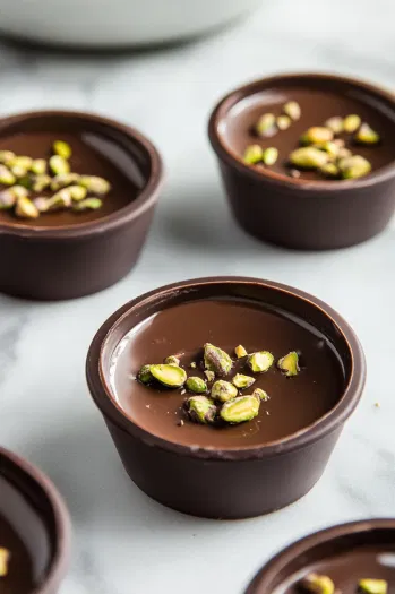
**Question:** What is the Euclidean distance between the chocolate cup seen at (240, 465) and the pistachio piece seen at (240, 410)? Reply in plain English.
**Answer:** Approximately 21 mm.

**Question:** What's the z-distance of the bowl rim seen at (224, 453) from the camera? Reply in plain English.
**Answer:** Looks like 428 mm.

**Question:** Give me the depth of the pistachio piece seen at (240, 410). Reply in plain English.
**Answer:** Looks like 446 mm.

**Question:** For this image, determine the depth of the chocolate cup seen at (240, 465). Reply in plain English.
**Answer:** 430 mm.

**Question:** Could you estimate how far the point at (383, 416) is from the camera? Reply in plain English.
**Answer:** 485 mm or so.

**Question:** Estimate the real-world distance between the bowl rim seen at (224, 453) and the point at (243, 266). Reply in plain English.
**Answer:** Just about 128 mm.

